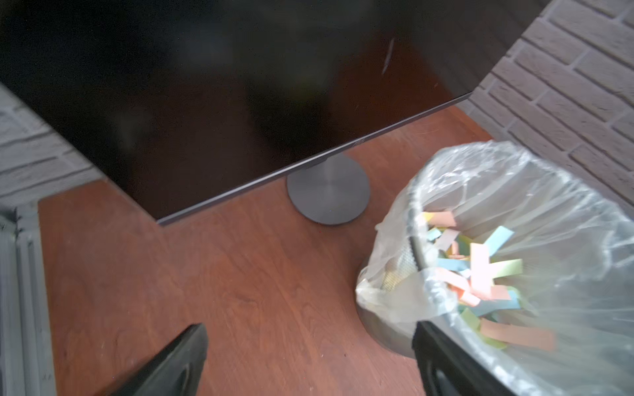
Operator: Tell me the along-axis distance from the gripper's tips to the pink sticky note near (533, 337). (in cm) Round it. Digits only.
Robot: 9
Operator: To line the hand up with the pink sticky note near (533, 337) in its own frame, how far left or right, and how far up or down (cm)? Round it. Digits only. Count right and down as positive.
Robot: [25, 15]
